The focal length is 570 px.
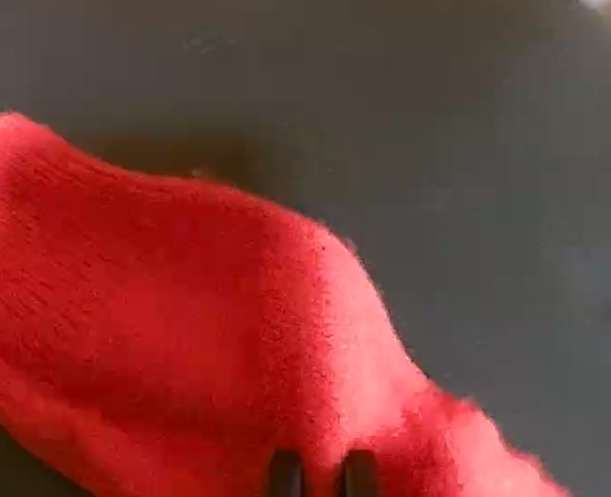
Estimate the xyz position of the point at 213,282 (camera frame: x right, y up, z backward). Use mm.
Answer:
(-22, -8, -134)

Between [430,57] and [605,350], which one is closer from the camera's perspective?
[605,350]

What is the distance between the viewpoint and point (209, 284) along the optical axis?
0.438 feet

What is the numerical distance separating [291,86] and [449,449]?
134 millimetres

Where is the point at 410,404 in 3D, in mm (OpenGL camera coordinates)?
(26, -38, -133)

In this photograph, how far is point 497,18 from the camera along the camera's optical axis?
259 millimetres

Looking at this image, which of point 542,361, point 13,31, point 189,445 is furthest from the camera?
point 13,31

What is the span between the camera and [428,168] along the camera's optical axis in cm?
19.0

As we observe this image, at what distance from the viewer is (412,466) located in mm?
124

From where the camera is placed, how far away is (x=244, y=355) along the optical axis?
0.416 ft

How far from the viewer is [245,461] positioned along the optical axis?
118 mm

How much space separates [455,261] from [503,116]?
0.264 feet

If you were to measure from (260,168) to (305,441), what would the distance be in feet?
0.295

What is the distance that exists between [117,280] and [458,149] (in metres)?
0.127

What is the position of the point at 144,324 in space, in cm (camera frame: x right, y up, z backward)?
(-3.8, -1.8, -13.0)

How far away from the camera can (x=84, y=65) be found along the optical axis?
7.41 inches

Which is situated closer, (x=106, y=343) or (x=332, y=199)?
(x=106, y=343)

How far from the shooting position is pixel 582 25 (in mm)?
283

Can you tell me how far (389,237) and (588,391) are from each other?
0.078 m

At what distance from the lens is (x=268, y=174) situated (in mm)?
175

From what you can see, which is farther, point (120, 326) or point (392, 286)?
point (392, 286)

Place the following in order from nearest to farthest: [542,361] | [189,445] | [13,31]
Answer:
[189,445] → [542,361] → [13,31]
